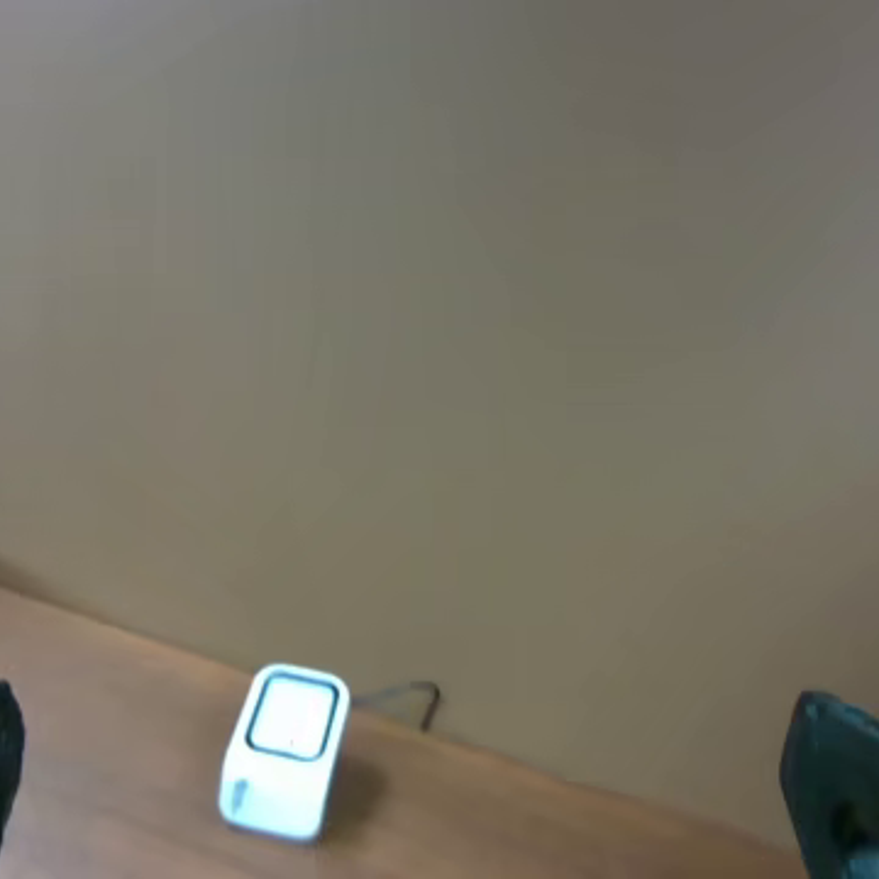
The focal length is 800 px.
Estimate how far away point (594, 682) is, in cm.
74.0
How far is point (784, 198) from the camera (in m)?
0.564
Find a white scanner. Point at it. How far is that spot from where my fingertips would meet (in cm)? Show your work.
Where the fingertips would meet: at (400, 728), depth ≈ 9.5 cm
White scanner: at (282, 753), depth ≈ 67.7 cm
Forward = object depth − fingertip depth = 67.7 − 9.5 = 58.2 cm
Right of the fingertips ≈ -10.3 cm
Down from the fingertips ≈ 23.6 cm
Distance = √(forward² + right² + down²) = √(58.2² + (-10.3)² + 23.6²) = 63.6 cm
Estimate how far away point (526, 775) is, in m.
0.794
